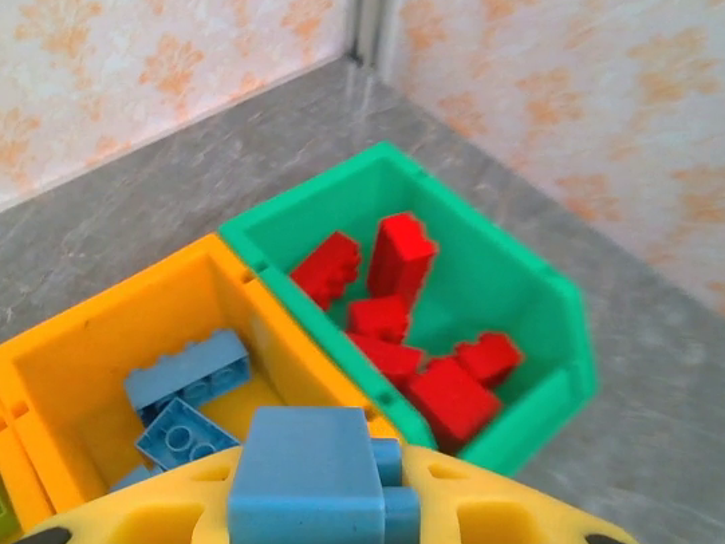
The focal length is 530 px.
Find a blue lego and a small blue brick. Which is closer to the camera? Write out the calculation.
Blue lego: pixel (316, 524), depth ≈ 6.4 cm
Small blue brick: pixel (209, 367), depth ≈ 27.6 cm
Depths: 6.4 < 27.6
Closer to the camera: blue lego
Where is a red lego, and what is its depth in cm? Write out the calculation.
Location: (331, 267)
Endpoints: (314, 251), (348, 284)
Span in the image = √((348 − 314)² + (284 − 251)²) = 47 px
Real span ≈ 2.9 cm
Distance from the camera = focal length × real span / span in the image = 530 × 2.9 / 47 = 32.7 cm
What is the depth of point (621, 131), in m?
0.396
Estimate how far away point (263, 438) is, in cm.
8.0
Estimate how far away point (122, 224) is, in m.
0.377
